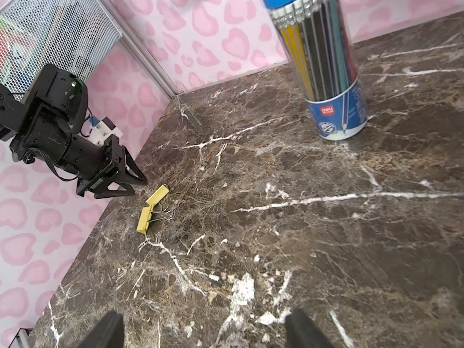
Operator: How far in front of the end effector tip, along its axis, is the yellow clip near column 146, row 215? Roughly is fine.
Robot: 36 centimetres
Operator: how far left or right do the fingers have to go to be in line with the yellow clip near column 146, row 215
Roughly is fine.
Robot: left: 11 centimetres
